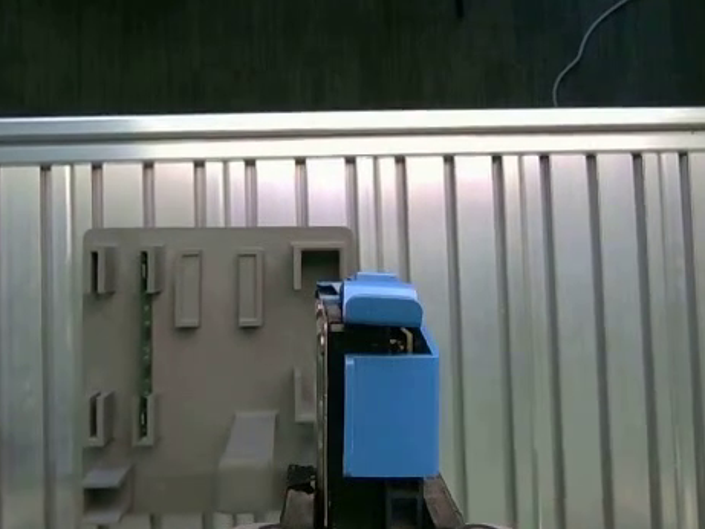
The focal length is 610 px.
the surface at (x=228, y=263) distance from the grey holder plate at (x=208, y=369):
8.1 centimeters
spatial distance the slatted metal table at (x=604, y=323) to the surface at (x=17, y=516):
48.2 centimeters
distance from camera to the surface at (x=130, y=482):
44.7 centimeters
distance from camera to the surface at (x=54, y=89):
121.7 centimeters
